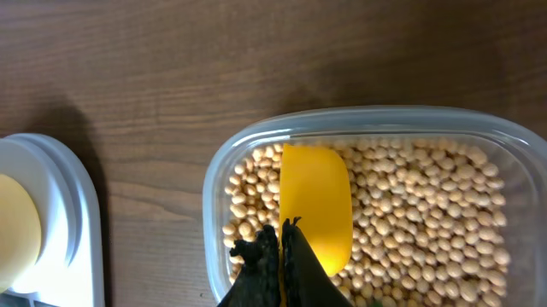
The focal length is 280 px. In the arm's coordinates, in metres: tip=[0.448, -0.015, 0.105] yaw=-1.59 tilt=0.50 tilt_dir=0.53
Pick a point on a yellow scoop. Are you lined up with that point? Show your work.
Yellow scoop: pixel (326, 220)
Where the gripper would land: (314, 198)
Offset right in the image ≈ 0.016 m
Offset up in the image ≈ 0.006 m, after correcting for the viewing angle (in raw pixels, the point is below the landing spot)
Image right, in the arm's axes = (cos(yaw), sin(yaw)) = (cos(-1.59), sin(-1.59)) = (-0.019, -1.000)
Image up, in the arm's axes = (-sin(yaw), cos(yaw)) = (1.000, -0.019)
Move = offset right × image right + offset up × image up = 0.016 × (-0.019, -1.000) + 0.006 × (1.000, -0.019) = (0.006, -0.016) m
New position = tip + move = (0.448, -0.015) + (0.006, -0.016) = (0.454, -0.031) m
Length of the move = √(0.006² + (-0.016)²) = 0.017 m
Lined up (within 0.02 m)? 0.017 < 0.02, so yes
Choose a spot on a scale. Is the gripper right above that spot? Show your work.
Scale: pixel (63, 281)
Where the gripper would land: (314, 198)
Offset right in the image ≈ -0.228 m
Offset up in the image ≈ -0.087 m
Image right, in the arm's axes = (cos(yaw), sin(yaw)) = (cos(-1.59), sin(-1.59)) = (-0.019, -1.000)
Image up, in the arm's axes = (-sin(yaw), cos(yaw)) = (1.000, -0.019)
Move = offset right × image right + offset up × image up = -0.228 × (-0.019, -1.000) + (-0.087) × (1.000, -0.019) = (-0.083, 0.230) m
New position = tip + move = (0.448, -0.015) + (-0.083, 0.230) = (0.365, 0.215) m
Length of the move = √((-0.083)² + 0.230²) = 0.245 m
Lined up (within 0.02 m)? 0.245 ≥ 0.02, so no
